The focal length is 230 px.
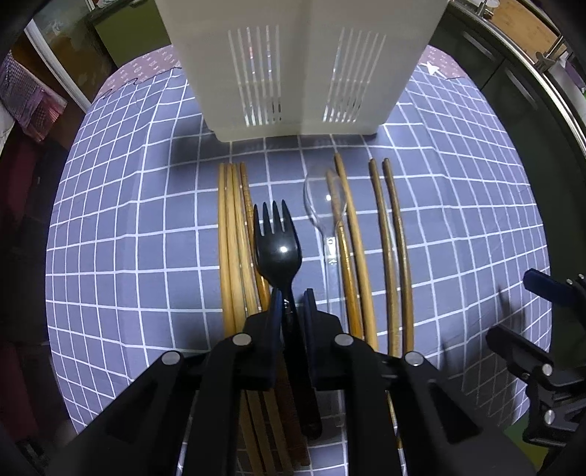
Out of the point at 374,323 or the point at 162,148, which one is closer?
the point at 374,323

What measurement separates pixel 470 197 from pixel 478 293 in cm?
8.5

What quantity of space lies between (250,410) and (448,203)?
215mm

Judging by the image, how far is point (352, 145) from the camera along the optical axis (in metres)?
0.165

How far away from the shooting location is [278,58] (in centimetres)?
9.1

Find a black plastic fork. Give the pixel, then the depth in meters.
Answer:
(278, 249), 0.134 meters

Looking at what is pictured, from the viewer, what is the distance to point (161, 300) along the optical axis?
0.437ft

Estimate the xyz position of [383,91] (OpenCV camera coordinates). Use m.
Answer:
(0.059, -0.094, 0.116)

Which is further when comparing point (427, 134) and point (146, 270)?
point (427, 134)

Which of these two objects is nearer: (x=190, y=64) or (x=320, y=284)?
(x=190, y=64)

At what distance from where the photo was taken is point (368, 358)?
0.224 feet

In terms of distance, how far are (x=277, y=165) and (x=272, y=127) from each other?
2.8 centimetres

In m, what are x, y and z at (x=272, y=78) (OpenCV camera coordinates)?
(-0.012, -0.090, 0.105)

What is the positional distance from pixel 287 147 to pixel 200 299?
125 mm

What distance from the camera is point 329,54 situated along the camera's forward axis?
89 mm

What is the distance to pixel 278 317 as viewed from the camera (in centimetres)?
9.7

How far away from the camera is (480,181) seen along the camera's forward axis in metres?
0.165

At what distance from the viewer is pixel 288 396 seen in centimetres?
11.8

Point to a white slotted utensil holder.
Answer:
[298,60]

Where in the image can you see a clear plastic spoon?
(323, 201)
